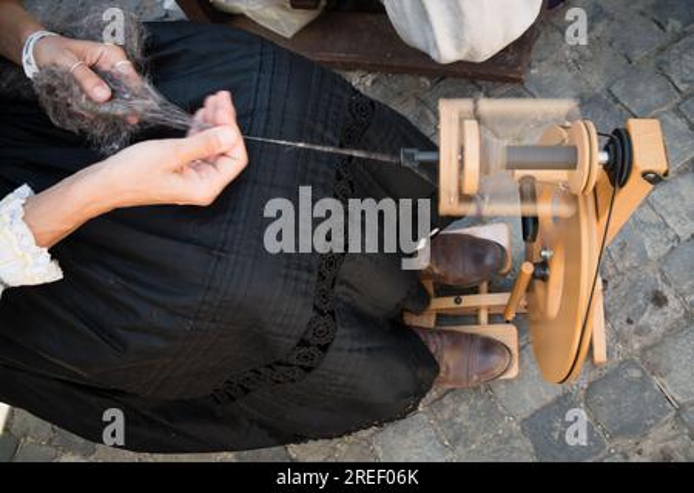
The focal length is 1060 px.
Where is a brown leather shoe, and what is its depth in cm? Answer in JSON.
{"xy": [464, 358], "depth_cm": 222.9}
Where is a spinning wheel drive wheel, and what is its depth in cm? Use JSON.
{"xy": [565, 267], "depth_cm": 178.8}
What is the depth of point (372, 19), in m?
2.75
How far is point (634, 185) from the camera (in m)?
1.55
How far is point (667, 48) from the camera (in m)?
2.53
